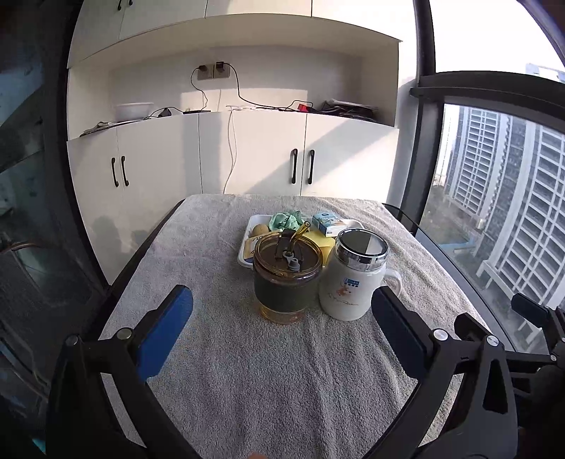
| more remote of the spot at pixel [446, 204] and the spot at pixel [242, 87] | The spot at pixel [242, 87]. |
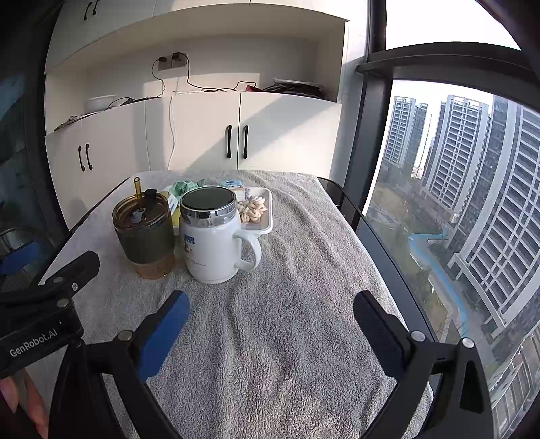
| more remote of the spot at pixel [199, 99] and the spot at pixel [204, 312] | The spot at pixel [199, 99]. |
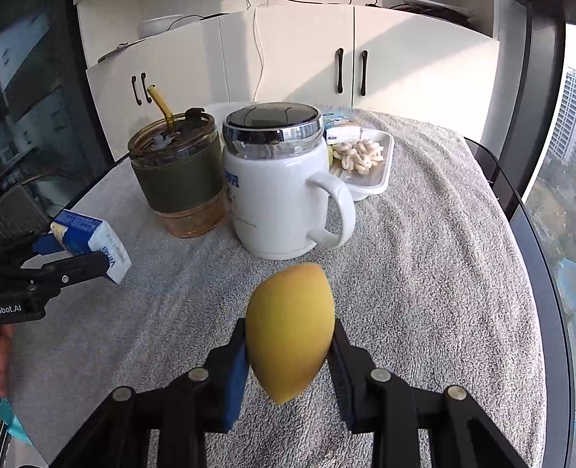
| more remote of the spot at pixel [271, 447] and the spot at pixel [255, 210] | The spot at pixel [255, 210]. |
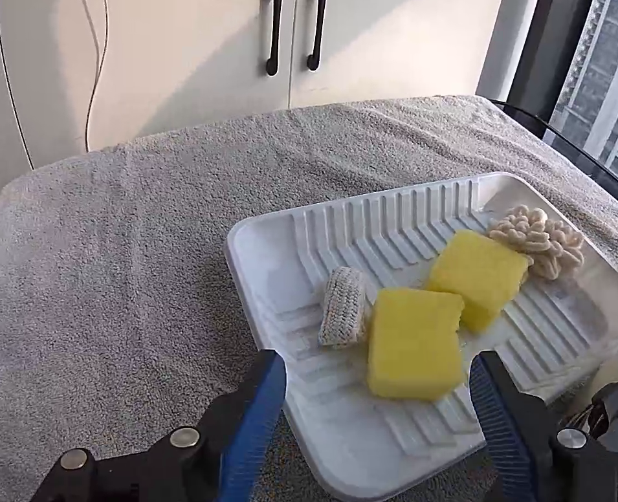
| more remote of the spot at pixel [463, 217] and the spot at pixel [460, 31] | The spot at pixel [460, 31]. |
